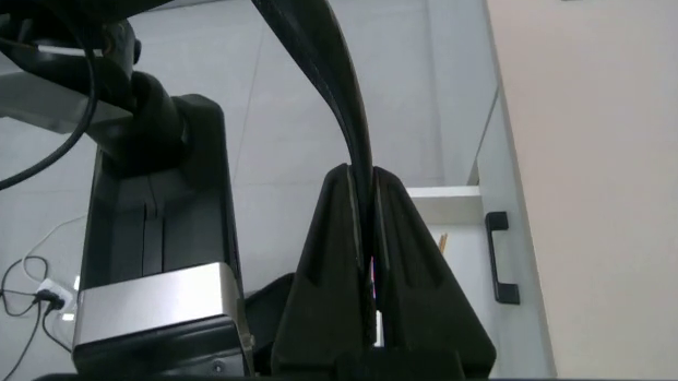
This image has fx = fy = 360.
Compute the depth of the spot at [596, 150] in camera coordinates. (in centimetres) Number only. 27.9
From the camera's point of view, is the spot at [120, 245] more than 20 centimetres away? Yes.
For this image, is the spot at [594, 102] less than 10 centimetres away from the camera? No.
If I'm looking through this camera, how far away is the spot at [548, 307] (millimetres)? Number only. 238
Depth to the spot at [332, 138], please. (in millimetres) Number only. 1290
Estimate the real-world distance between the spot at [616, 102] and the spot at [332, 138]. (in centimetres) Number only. 103.5
